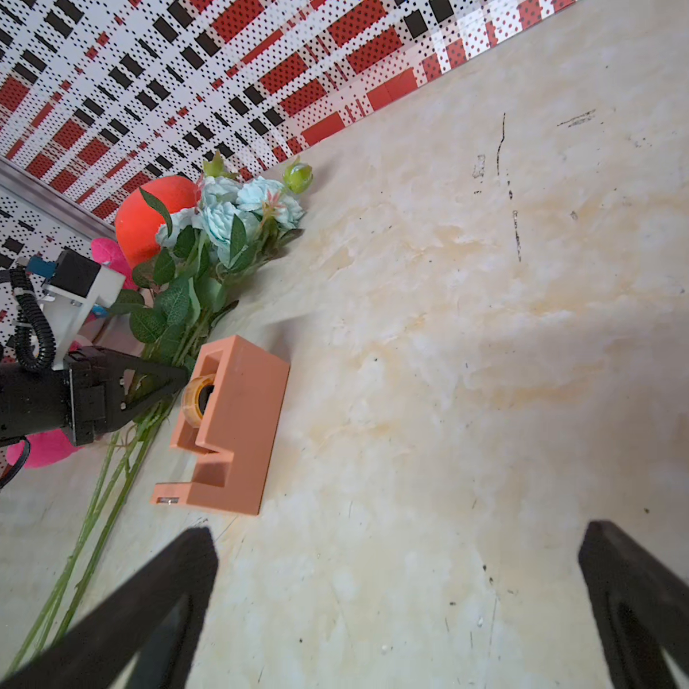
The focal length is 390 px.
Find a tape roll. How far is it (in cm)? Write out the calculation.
Location: (201, 386)
Edge pixels: (187, 420), (204, 375)
Size in the image = √((204 − 187)² + (420 − 375)²) = 48 px
Real size ≈ 3.3 cm
Depth = focal length × real size / size in the image = 390 × 3.3 / 48 = 26.8 cm
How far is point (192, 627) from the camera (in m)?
0.089
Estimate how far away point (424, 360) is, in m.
0.260
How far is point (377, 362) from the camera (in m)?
0.283
